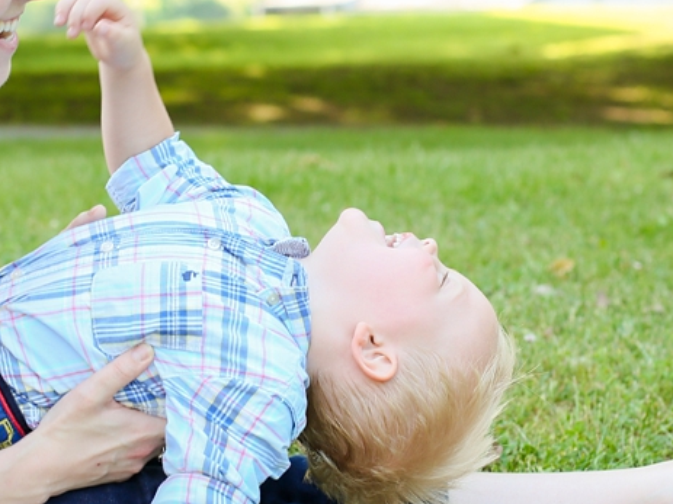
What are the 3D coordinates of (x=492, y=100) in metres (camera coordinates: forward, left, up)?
(15.24, -1.83, 1.78)

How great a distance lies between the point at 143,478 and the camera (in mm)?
2282

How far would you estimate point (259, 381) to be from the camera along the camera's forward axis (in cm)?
217

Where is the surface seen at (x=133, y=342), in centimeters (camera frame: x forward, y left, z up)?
(221, 36, -16)

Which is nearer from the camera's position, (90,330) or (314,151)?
(90,330)

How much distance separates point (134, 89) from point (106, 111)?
0.24ft

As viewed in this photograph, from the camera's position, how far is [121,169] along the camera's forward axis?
2704mm

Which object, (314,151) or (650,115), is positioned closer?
(314,151)

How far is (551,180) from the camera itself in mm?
6738

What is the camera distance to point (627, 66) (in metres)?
18.0

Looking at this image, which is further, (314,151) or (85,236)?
(314,151)

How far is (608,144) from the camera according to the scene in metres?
8.93

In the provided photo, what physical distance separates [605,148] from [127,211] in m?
6.07

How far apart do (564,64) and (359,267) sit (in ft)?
54.0

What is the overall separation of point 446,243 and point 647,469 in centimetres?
266

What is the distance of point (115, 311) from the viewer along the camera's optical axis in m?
2.22

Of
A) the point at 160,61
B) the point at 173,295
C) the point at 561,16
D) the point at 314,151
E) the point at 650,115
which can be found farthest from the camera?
the point at 561,16

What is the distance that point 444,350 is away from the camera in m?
2.36

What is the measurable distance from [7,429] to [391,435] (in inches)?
27.5

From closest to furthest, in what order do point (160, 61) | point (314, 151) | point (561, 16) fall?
point (314, 151) < point (160, 61) < point (561, 16)

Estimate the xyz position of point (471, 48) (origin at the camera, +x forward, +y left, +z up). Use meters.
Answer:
(22.12, -2.30, 3.49)

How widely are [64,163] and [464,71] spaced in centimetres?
1050

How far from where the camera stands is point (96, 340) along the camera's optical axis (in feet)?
7.31
